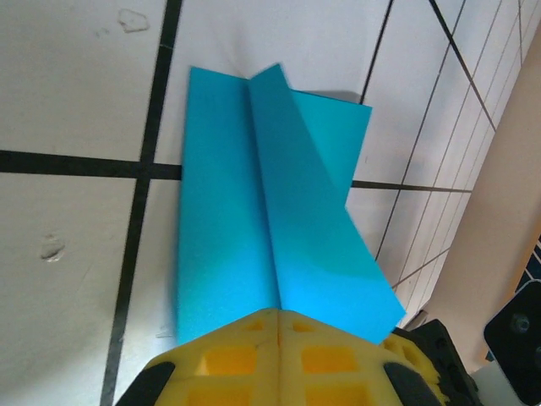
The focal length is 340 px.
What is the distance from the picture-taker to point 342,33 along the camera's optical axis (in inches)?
4.76

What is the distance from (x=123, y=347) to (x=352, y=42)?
0.428ft

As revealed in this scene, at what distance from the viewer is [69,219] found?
6.9cm

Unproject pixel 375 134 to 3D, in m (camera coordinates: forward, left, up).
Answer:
(0.174, -0.056, 0.037)

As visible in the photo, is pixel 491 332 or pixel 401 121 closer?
pixel 491 332

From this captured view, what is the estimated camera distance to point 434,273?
1.756 feet

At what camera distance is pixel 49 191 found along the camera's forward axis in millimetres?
64

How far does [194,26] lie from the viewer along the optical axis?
2.99 inches

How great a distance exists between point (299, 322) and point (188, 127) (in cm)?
5.6

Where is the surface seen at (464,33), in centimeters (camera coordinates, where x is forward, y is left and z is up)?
(23.4, -13.8, 12.1)

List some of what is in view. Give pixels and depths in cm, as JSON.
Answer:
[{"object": "paper", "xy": [262, 211], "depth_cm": 10.9}]

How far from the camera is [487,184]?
0.580 meters

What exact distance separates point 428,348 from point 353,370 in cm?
13.2

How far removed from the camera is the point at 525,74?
546mm

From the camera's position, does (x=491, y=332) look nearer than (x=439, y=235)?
Yes

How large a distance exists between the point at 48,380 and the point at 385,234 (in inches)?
8.61

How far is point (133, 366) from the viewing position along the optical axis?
0.097 m

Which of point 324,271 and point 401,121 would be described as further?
point 401,121
